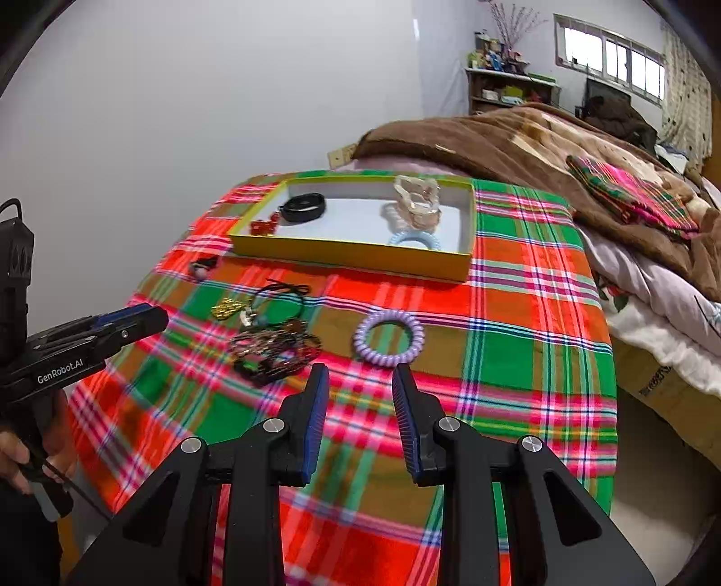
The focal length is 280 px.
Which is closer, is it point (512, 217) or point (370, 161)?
point (512, 217)

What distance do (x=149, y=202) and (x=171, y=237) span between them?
0.546 ft

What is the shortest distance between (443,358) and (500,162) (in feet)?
1.550

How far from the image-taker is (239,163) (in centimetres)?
87.8

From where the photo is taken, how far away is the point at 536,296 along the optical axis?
0.218m

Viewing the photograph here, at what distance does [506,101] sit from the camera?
1.495 m

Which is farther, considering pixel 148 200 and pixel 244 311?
pixel 148 200

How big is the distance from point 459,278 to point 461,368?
89 millimetres

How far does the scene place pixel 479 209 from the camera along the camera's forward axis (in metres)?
0.324

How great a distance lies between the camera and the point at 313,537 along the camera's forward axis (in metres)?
0.124

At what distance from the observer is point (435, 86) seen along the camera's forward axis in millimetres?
1368

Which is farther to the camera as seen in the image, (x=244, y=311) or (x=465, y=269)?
(x=244, y=311)

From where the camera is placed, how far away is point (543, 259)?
24.9 cm

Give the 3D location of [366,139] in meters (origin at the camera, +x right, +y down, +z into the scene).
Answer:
(0.018, -0.366, 0.544)

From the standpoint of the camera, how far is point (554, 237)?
0.880 feet

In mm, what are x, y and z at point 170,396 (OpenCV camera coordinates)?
(-174, 86, 203)

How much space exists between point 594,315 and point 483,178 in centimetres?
32.8
